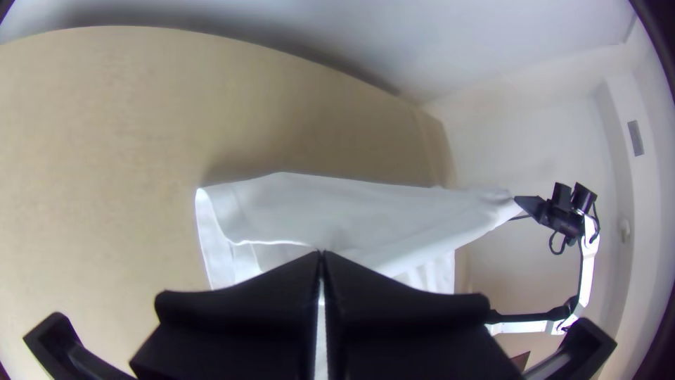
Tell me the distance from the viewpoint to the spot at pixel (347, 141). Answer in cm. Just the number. 37.2
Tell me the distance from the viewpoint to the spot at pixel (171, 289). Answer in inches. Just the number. 6.7
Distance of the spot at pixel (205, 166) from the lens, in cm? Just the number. 21.4
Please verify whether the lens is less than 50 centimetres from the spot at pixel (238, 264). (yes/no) yes
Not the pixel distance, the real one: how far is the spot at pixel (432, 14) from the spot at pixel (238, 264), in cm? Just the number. 68.3
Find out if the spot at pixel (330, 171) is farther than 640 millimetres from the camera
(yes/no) no
